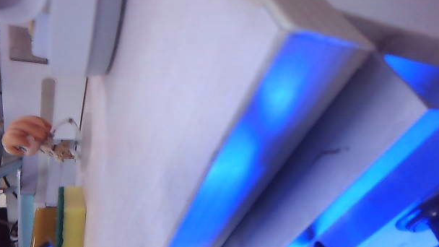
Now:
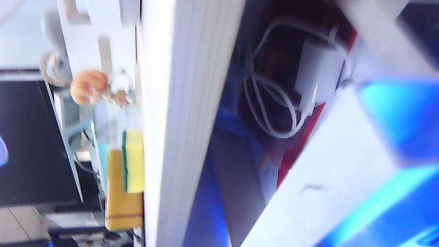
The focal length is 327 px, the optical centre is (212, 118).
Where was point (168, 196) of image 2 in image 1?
out of view
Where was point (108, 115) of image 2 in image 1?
[39, 161]
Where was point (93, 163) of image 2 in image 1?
[10, 213]
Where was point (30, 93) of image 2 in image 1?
out of view
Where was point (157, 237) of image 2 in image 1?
out of view
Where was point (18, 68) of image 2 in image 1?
out of view
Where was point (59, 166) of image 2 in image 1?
out of view
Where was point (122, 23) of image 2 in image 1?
[87, 71]
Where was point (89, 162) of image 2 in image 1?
[4, 209]
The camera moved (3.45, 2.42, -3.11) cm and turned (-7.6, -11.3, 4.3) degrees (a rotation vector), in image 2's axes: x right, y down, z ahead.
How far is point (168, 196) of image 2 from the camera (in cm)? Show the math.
Same point in image 1: out of view, so can't triangulate
Depth by eye ≈ 21.4 cm
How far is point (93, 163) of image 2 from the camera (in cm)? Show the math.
Same point in image 1: (10, 213)
Lens distortion: small
Corrected for the turn = (10, 213) rotated by (7.6, 11.3, -4.3) degrees = (100, 172)
Parallax in y = 172 − 163 = 9 px, too small to triangulate
Depth by eye ≈ 121.4 cm
